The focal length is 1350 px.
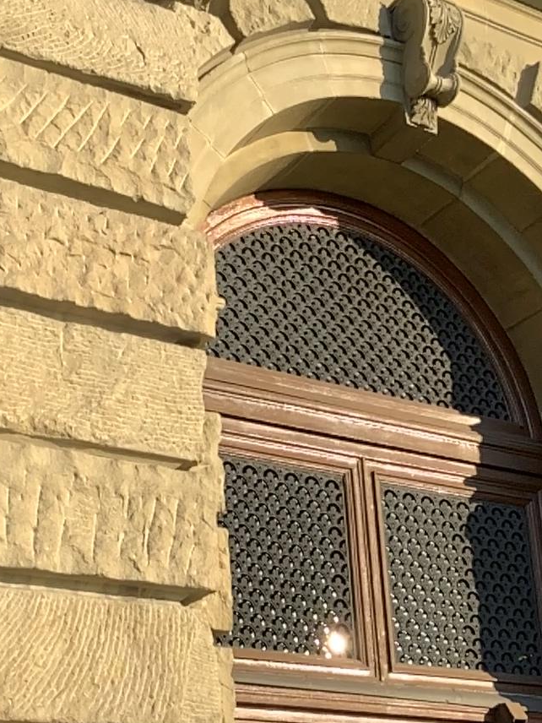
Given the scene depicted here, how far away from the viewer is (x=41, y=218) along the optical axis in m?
4.95

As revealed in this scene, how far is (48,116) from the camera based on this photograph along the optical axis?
201 inches

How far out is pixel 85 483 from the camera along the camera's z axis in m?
4.63

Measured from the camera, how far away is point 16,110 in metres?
5.05

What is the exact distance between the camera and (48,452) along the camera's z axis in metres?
4.59
